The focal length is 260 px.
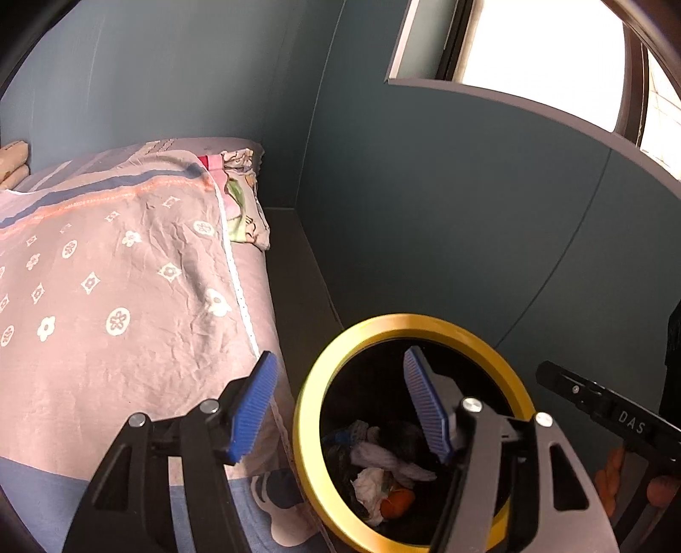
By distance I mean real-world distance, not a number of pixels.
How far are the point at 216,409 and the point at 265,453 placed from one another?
0.589 feet

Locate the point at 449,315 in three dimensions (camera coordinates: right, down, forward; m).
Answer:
(0.217, 0.052, 0.487)

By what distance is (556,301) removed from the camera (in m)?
0.274

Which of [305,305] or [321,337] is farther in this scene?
[305,305]

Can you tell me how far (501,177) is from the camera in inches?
13.53

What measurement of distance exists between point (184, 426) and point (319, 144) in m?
1.391

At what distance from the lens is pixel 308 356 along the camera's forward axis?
85.4 cm

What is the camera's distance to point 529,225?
31.0 cm

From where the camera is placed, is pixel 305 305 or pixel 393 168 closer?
pixel 393 168

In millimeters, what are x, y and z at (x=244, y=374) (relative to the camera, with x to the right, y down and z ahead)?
(-106, 94, 265)

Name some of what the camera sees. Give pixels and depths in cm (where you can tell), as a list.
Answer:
- window (545,51)
- grey patterned cover (128,277): 31.5 cm

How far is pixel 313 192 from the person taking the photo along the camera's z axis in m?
1.302

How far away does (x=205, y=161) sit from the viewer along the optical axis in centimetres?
64.5

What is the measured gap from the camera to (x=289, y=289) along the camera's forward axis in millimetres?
1085

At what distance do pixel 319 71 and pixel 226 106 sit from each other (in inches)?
22.07

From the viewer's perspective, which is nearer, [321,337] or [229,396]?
[229,396]

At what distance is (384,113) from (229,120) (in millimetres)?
1017

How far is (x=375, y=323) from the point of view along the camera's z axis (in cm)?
27.5
